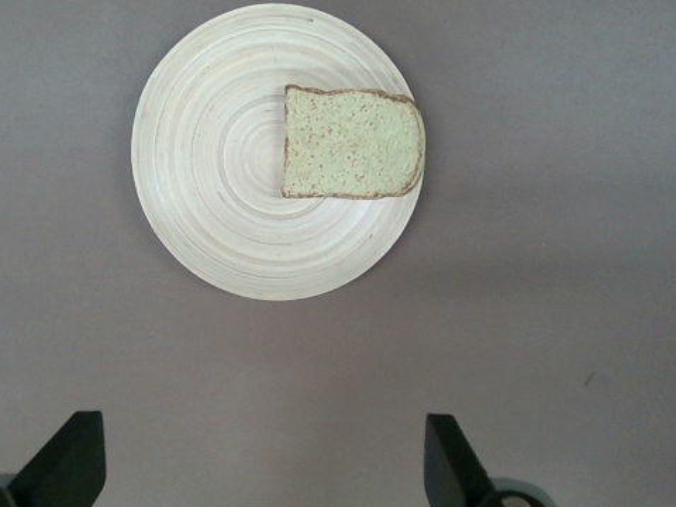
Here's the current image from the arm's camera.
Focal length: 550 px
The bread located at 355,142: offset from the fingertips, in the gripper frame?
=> Right by 6.7 cm, up by 12.5 cm and forward by 39.9 cm
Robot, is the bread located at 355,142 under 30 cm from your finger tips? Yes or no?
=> No
